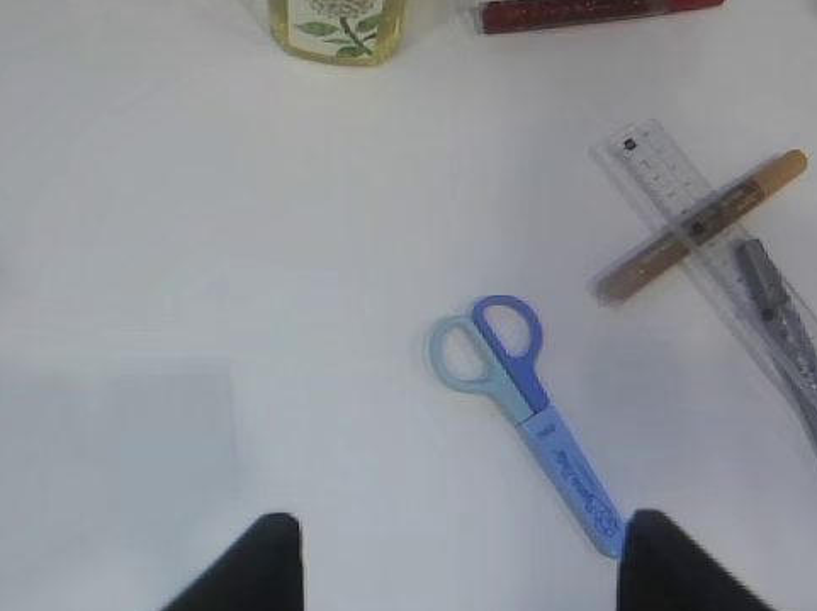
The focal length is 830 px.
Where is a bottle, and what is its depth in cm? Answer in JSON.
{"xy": [332, 16], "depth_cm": 35.4}
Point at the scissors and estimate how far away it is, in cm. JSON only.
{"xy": [508, 381], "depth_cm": 35.4}
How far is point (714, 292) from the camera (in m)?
0.390
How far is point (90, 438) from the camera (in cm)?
32.2
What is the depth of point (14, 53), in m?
0.358
